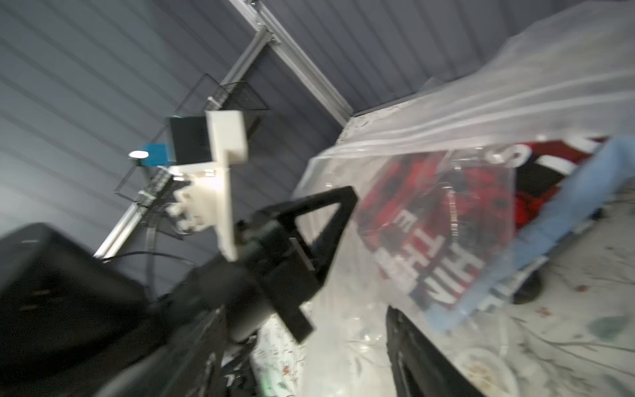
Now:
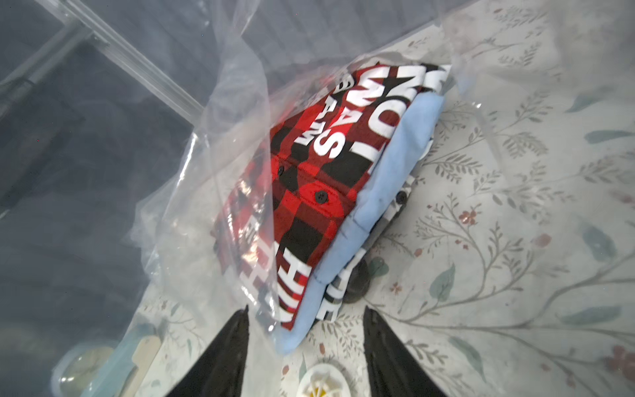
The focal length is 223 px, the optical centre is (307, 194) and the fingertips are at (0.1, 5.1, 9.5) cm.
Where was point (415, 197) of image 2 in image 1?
[593, 234]
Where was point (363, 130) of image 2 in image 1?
[557, 144]
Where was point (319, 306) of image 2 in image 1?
[483, 298]
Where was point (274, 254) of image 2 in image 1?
[438, 245]
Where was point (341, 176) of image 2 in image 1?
[523, 187]
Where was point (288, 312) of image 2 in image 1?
[452, 296]
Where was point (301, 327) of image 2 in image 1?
[461, 311]
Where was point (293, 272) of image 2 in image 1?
[463, 263]
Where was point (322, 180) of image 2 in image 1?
[500, 188]
